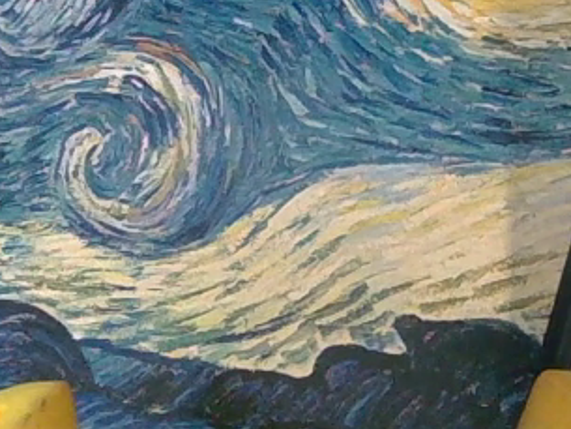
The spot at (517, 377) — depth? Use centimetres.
Roughly 9.7 centimetres.
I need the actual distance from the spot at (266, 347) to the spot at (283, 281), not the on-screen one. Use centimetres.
Roughly 1.0 centimetres.
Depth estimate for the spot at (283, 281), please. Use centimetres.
Roughly 10.9 centimetres.
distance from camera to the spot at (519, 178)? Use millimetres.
Roughly 99 millimetres.
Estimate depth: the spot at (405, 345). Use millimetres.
Roughly 102 millimetres.
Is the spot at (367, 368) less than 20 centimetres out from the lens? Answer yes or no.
Yes.
